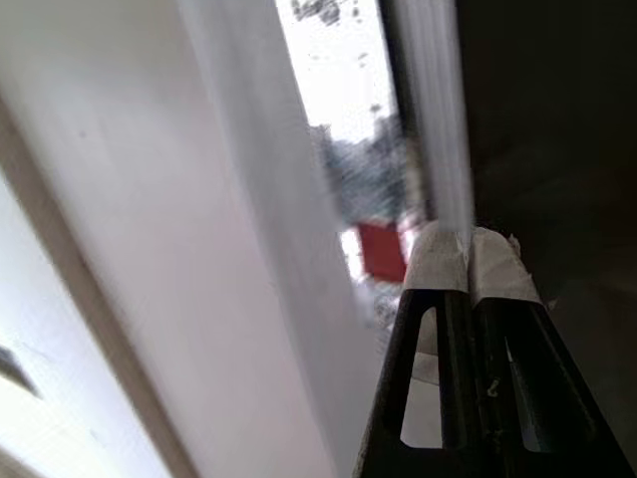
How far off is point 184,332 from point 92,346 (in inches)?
8.49

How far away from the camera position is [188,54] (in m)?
0.53

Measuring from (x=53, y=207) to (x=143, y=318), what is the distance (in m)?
0.17

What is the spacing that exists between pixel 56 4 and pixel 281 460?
573 millimetres

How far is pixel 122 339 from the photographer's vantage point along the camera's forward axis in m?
0.97

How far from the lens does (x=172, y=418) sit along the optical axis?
1.03m

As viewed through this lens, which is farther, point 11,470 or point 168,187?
point 11,470

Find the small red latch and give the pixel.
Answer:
(381,251)

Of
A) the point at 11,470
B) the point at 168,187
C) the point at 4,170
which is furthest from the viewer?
the point at 11,470

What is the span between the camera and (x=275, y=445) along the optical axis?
83.7 cm

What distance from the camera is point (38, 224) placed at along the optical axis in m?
0.86

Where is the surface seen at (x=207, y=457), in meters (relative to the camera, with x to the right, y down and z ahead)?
(-0.172, 0.343, 1.041)

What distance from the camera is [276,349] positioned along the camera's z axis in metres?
0.69

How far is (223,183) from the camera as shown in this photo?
59.3cm

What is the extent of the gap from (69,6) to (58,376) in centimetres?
76.2

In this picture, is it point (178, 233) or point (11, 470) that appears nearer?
point (178, 233)

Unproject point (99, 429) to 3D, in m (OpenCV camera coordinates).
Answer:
(-0.386, 0.341, 1.212)

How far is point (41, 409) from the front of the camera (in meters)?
1.46
